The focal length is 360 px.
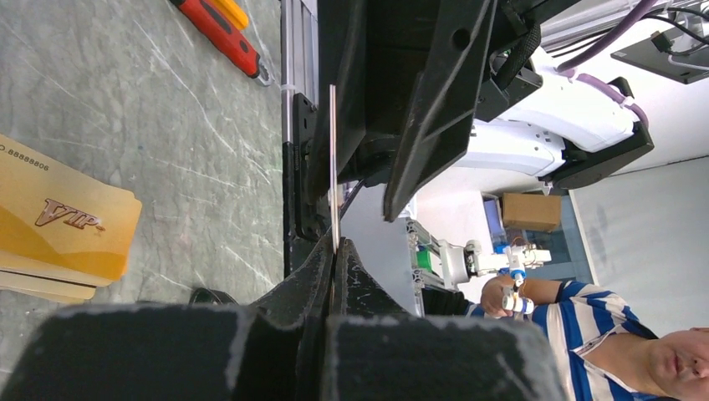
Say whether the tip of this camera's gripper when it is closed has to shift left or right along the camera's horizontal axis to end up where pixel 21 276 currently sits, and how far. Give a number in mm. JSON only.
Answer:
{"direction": "left", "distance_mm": 158}

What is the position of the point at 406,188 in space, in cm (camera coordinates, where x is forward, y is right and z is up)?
(15.2, 2.2, 0.6)

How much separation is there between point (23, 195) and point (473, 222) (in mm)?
2446

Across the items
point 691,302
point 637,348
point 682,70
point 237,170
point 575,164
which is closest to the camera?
point 237,170

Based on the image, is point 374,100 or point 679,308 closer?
point 374,100

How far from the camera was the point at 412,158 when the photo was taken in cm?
14.7

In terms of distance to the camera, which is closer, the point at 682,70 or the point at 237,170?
the point at 237,170

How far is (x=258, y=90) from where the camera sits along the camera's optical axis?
0.413 metres

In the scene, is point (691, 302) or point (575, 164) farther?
point (691, 302)

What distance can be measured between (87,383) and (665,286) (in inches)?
115.22

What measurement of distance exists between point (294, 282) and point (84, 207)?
177mm

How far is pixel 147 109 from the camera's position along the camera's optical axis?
0.886 ft

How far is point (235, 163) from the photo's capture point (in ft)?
1.146

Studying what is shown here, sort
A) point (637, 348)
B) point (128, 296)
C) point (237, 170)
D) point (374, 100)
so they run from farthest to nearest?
point (637, 348) → point (237, 170) → point (128, 296) → point (374, 100)

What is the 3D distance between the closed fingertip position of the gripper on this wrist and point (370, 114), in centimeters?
8.9

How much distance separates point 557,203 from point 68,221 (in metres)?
2.590

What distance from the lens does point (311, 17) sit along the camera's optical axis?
0.599 meters

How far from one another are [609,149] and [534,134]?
0.247 feet

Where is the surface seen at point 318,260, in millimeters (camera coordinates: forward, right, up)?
(112, -11, -18)

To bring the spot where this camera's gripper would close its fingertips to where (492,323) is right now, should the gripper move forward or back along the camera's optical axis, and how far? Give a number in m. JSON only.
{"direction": "back", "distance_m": 0.116}

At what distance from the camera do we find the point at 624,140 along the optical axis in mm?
374

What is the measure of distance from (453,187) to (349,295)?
2347 mm

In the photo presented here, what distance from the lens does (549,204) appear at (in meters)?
2.331

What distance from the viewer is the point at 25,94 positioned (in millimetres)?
198

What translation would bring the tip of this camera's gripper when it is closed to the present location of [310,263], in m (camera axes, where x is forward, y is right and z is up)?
(-0.041, -0.007, -0.001)

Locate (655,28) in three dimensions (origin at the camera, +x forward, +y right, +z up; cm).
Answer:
(60.0, 50.6, 29.2)

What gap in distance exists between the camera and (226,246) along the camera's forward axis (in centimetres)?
31.7
